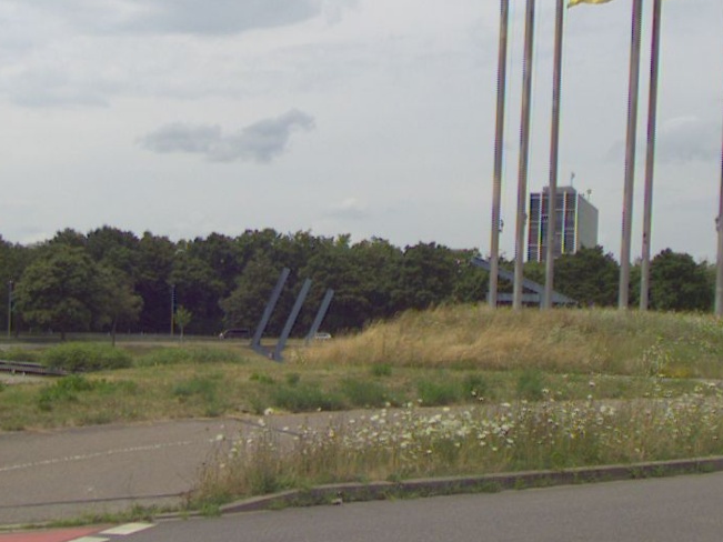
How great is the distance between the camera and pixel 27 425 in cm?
1350

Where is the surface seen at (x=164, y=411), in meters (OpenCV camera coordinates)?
(-2.75, 1.88, 15.12)

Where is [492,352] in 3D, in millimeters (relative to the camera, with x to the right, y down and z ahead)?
(3509, 2188, 31262)

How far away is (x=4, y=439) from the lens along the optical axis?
12662 mm

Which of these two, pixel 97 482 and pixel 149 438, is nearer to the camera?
pixel 97 482

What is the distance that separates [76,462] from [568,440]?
532 centimetres

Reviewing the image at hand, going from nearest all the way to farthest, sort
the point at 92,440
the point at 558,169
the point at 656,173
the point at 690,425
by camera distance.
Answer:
the point at 92,440 → the point at 690,425 → the point at 656,173 → the point at 558,169

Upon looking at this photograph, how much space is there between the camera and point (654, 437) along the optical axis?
13.4 meters

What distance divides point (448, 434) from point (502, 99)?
101 feet

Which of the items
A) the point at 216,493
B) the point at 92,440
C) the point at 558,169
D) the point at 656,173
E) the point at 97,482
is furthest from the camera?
the point at 558,169

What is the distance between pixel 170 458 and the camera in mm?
12004

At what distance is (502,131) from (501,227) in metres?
3.34

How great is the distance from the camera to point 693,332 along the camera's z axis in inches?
1300

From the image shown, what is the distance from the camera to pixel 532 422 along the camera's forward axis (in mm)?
12676

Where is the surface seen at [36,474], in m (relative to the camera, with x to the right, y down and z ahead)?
(-3.30, 1.98, 10.76)

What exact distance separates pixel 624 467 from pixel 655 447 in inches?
39.2

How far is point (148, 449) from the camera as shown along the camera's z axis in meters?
12.4

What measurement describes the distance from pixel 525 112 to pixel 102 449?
27.9 meters

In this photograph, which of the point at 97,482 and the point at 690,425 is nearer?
the point at 97,482

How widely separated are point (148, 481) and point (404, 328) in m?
26.2

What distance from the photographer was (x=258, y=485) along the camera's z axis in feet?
33.0

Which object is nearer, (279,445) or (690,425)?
(279,445)

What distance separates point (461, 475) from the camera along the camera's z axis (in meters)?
11.0
